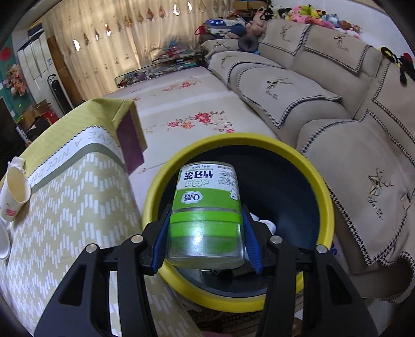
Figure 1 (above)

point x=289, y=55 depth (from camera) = 1.030 m
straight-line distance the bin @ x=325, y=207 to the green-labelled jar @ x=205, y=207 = 0.157 m
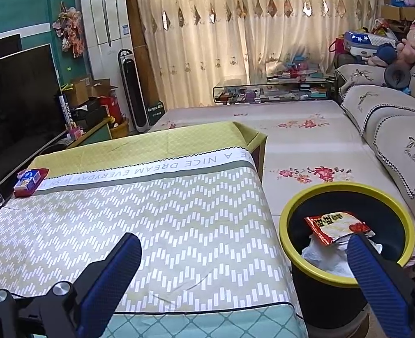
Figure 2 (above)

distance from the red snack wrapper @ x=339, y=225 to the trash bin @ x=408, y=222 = 0.124 m
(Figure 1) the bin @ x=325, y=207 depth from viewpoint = 0.149 m
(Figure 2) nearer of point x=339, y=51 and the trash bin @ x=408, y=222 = The trash bin @ x=408, y=222
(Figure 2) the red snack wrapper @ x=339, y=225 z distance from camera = 0.369 m
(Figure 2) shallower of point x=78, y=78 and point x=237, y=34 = Point x=78, y=78
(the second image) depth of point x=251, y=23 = 2.475 m
